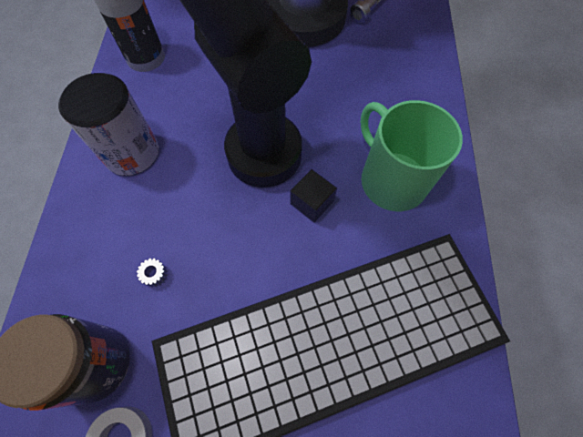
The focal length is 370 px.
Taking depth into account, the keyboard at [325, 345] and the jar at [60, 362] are 23.8 centimetres apart.
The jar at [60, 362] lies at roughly 29.3 centimetres from the camera.
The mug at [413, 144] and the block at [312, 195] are 15.0 centimetres apart.
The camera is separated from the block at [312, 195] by 42.8 centimetres.
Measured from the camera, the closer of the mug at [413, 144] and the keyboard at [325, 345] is the keyboard.
